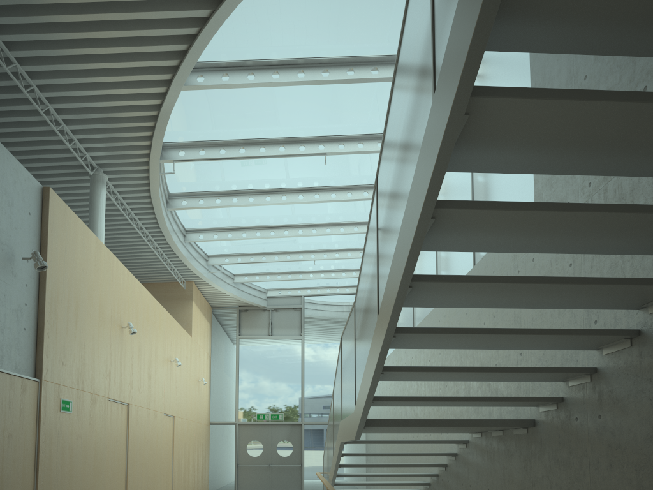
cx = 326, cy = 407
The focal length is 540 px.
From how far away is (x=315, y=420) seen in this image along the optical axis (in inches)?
647

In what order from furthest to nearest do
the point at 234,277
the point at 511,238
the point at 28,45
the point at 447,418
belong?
the point at 234,277 > the point at 447,418 > the point at 28,45 > the point at 511,238

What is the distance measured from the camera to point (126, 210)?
8935 millimetres

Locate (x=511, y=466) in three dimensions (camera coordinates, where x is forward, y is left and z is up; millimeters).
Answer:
(5217, -1784, -566)

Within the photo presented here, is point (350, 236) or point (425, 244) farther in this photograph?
point (350, 236)

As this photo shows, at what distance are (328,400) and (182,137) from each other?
9637 millimetres

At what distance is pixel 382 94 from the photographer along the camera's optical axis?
7229 mm

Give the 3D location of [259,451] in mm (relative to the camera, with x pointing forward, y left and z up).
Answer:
(16339, 2010, -1331)

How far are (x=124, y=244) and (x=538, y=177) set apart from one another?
850 cm

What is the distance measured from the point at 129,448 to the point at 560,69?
7.30 metres

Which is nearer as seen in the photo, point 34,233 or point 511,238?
point 511,238

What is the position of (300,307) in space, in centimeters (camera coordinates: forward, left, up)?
(1667, 81, 308)

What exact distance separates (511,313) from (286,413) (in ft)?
38.2

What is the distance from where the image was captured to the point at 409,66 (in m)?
2.51

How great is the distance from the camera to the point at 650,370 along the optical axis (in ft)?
10.4

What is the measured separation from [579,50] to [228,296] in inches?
556

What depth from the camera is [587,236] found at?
2542mm

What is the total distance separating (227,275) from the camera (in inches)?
572

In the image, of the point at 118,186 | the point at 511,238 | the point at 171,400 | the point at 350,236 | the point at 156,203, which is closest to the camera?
the point at 511,238

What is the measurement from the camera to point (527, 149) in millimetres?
2090

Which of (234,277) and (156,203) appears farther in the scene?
(234,277)

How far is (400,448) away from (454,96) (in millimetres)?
9452

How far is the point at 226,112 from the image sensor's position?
738 centimetres
